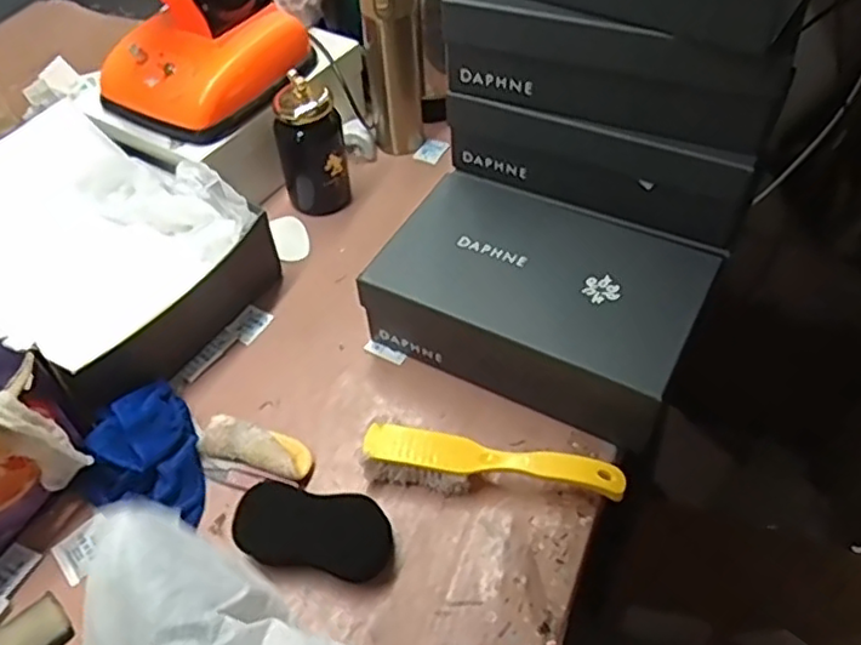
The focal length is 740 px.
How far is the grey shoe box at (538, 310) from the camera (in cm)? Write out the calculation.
Opposite edges: (392, 236), (680, 357)
Actual size across the line of sight ≈ 30.9 cm
Size in pixels = √((680 - 392)² + (357 - 236)²) = 312 px
Depth = focal length × actual size / size in pixels = 740 × 30.9 / 312 = 73.3 cm
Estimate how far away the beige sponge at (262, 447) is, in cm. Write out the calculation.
Opposite edges: (199, 431), (313, 463)
Actual size across the line of sight ≈ 11.0 cm
Size in pixels = √((313 - 199)² + (463 - 431)²) = 118 px
Depth = focal length × actual size / size in pixels = 740 × 11.0 / 118 = 69.0 cm
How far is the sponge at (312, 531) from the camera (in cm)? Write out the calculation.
Opposite edges: (234, 513), (394, 546)
Actual size across the line of sight ≈ 13.8 cm
Size in pixels = √((394 - 234)² + (546 - 513)²) = 163 px
Depth = focal length × actual size / size in pixels = 740 × 13.8 / 163 = 62.7 cm
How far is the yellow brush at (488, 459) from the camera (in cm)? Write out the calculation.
Opposite edges: (363, 439), (625, 483)
Actual size across the line of sight ≈ 23.5 cm
Size in pixels = √((625 - 363)² + (483 - 439)²) = 266 px
Depth = focal length × actual size / size in pixels = 740 × 23.5 / 266 = 65.4 cm
